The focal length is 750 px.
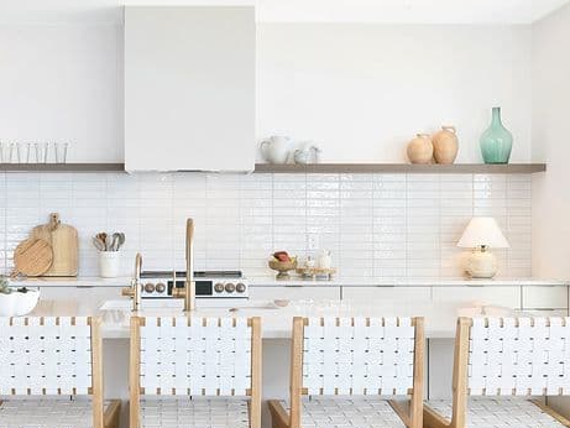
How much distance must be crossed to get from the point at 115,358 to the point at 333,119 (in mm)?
3443

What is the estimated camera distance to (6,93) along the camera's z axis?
215 inches

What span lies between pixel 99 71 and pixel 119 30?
34 centimetres

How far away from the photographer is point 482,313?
9.25 feet

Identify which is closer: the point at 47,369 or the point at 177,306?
the point at 47,369

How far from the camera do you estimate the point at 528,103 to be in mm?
5907

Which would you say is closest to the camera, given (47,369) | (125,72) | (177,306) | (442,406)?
(47,369)

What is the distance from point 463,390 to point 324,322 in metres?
0.49

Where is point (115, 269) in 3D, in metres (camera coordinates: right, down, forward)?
(-1.24, 0.40, 5.38)

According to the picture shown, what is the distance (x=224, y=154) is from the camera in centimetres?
519

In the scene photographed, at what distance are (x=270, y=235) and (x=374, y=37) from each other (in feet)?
5.46

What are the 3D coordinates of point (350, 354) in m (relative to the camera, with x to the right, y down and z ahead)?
(0.20, 0.44, 2.39)

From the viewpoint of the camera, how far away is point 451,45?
5.87 m

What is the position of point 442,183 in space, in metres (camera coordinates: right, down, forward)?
(1.15, -0.22, 5.84)

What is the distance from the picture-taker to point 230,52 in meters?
5.19

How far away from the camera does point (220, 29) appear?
518 centimetres

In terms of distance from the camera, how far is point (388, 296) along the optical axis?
5.21 meters

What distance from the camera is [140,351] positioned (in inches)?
90.1

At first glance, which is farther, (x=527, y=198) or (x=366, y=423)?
(x=527, y=198)

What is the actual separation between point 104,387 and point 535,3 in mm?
4087

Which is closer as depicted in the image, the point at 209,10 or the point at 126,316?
the point at 126,316

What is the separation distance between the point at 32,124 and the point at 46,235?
85cm

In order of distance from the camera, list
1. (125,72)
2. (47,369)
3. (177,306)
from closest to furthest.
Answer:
1. (47,369)
2. (177,306)
3. (125,72)
